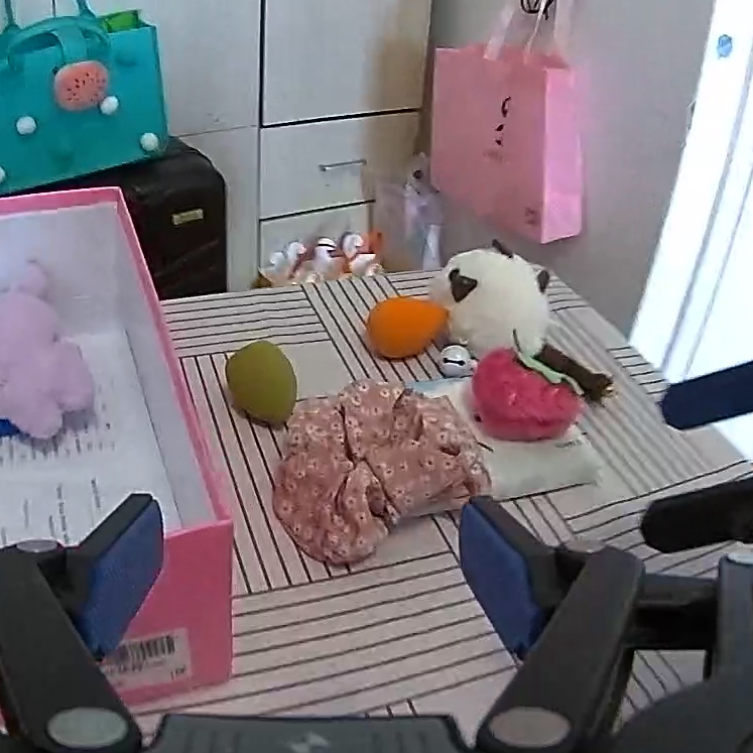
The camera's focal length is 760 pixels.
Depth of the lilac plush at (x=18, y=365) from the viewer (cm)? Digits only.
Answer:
38.5
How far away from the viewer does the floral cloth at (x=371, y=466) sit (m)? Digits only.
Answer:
0.350
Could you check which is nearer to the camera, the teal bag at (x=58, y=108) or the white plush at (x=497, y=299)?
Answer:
white plush
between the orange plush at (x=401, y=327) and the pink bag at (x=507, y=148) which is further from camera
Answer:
pink bag
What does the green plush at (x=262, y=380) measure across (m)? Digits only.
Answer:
0.040
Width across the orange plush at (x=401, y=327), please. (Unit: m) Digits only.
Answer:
0.052
